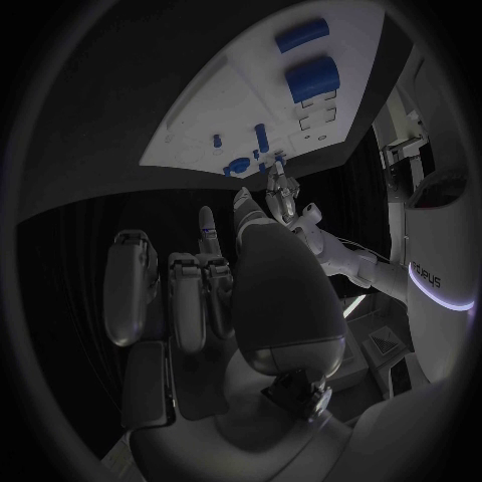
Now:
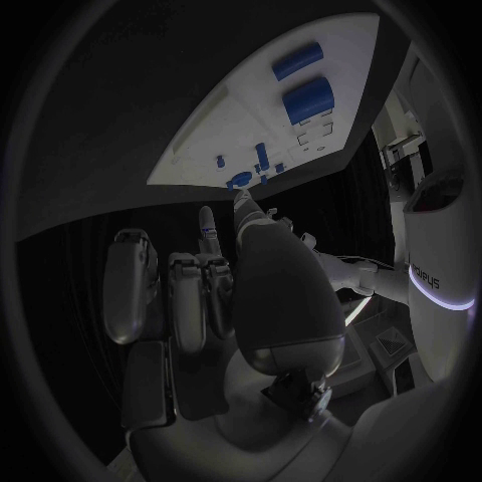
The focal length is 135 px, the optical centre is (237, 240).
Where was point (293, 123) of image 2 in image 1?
[296, 101]
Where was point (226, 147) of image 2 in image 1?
[223, 125]
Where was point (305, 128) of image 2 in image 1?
[308, 111]
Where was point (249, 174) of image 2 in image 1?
[247, 160]
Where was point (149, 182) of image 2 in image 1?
[141, 162]
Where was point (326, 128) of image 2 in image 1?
[329, 113]
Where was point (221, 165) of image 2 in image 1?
[218, 145]
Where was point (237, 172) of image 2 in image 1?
[235, 157]
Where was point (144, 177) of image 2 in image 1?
[136, 156]
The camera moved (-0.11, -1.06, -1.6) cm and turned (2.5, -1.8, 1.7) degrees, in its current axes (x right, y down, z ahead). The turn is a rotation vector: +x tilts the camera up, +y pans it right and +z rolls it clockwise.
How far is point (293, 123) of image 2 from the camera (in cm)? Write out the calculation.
In image 1: (296, 101)
Lens distortion: too large to triangulate
Depth ≈ 13.8 cm
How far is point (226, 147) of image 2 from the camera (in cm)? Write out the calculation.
In image 1: (223, 125)
Lens distortion: too large to triangulate
Depth ≈ 19.6 cm
